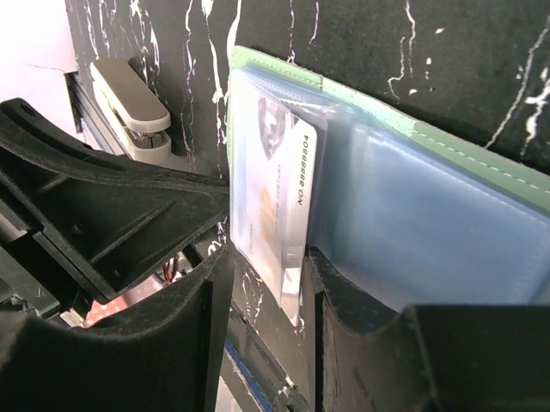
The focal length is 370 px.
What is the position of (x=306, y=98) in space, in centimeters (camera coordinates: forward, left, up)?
(13.1, -1.1, 3.8)

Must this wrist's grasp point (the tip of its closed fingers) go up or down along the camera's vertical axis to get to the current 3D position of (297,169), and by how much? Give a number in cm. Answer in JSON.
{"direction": "up", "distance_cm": 3.2}

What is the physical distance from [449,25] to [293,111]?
5.5cm

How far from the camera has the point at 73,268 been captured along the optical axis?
0.177m

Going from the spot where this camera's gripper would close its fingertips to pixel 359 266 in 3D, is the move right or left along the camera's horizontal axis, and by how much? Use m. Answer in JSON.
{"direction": "right", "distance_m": 0.033}

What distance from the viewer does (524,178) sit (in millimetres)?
85

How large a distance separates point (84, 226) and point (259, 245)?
8.7 centimetres

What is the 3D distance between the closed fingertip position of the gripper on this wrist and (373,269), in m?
0.045

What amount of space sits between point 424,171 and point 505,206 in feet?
0.072

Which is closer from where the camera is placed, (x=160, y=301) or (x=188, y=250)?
(x=160, y=301)

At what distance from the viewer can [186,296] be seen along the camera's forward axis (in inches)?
3.54

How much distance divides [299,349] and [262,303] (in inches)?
1.47

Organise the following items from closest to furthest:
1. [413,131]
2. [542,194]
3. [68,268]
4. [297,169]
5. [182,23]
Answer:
[542,194] → [413,131] → [297,169] → [68,268] → [182,23]

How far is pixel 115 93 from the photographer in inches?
10.63

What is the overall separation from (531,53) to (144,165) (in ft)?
0.572

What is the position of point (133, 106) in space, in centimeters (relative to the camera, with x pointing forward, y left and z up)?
(26.1, 9.8, 7.0)

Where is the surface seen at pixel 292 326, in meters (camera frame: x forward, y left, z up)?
(0.204, -0.010, -0.066)

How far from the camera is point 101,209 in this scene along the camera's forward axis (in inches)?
7.22

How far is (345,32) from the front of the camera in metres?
0.120

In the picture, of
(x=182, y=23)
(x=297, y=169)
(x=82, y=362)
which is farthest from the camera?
(x=182, y=23)

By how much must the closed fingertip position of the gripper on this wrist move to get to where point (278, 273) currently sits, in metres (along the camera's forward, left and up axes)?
(0.016, -0.005, -0.011)

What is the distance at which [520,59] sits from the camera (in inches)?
3.23

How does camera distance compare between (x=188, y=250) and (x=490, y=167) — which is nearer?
(x=490, y=167)

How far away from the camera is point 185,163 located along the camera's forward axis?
10.54 inches

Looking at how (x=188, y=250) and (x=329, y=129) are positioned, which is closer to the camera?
(x=329, y=129)

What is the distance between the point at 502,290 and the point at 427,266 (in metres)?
0.021

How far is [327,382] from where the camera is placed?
7.7cm
